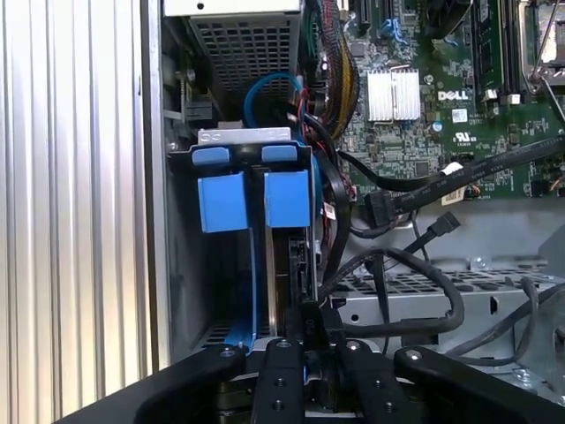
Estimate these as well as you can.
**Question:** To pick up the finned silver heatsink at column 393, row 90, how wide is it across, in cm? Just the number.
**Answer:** 4.4

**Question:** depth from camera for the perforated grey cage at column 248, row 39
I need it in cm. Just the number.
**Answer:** 17.9

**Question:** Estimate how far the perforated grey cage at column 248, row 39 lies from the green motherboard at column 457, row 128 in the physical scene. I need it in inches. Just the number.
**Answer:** 8.2

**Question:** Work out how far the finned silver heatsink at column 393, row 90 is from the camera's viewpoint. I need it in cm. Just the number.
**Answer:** 29.5

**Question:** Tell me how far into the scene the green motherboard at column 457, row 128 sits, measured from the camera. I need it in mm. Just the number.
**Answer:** 301

